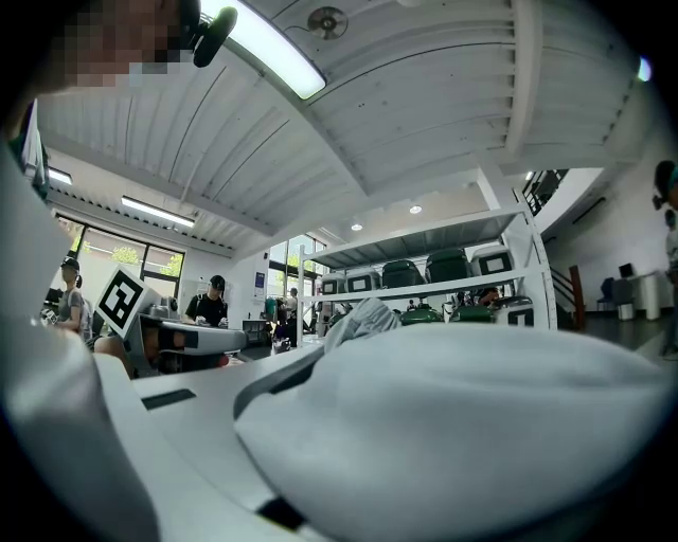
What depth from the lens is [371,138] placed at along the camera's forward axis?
1.323m

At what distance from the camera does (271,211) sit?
2489 millimetres

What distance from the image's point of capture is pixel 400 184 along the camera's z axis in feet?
5.695

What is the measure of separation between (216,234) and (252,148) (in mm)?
2656

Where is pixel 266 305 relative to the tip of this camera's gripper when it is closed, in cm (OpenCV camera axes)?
(-231.6, 112.8, 464.1)

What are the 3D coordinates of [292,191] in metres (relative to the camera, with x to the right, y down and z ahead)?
(-0.657, -1.080, 2.072)

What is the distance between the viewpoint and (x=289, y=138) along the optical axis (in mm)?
1296

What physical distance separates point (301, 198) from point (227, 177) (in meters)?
1.063

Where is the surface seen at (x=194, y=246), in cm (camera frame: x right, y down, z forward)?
(-356.8, -54.1, 312.3)

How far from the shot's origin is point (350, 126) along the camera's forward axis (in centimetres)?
120.5

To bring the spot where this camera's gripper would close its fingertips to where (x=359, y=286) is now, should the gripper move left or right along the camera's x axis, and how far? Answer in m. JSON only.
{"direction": "right", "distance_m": 0.181}

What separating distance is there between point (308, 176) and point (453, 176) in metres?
1.700

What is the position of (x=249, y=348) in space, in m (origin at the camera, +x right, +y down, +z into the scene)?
(-2.343, 2.094, 3.583)

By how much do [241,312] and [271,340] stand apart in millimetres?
1202

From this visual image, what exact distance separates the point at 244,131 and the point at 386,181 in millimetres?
1684

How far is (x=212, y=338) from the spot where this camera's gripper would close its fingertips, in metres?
0.140

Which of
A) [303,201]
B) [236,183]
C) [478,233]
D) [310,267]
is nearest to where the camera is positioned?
[478,233]

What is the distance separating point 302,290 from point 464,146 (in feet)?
7.613

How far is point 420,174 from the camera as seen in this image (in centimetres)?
161.7

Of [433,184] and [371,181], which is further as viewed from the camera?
[371,181]

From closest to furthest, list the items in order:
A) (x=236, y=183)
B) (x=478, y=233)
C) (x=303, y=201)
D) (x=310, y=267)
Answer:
(x=478, y=233), (x=236, y=183), (x=303, y=201), (x=310, y=267)

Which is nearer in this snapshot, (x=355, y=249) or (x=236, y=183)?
(x=355, y=249)

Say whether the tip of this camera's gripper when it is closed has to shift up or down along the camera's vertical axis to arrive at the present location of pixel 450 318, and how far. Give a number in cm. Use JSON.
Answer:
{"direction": "down", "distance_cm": 29.6}

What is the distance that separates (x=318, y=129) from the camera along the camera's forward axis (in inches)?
43.76

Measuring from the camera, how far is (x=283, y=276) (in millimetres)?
5419

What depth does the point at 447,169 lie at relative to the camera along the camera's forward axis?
1437 millimetres
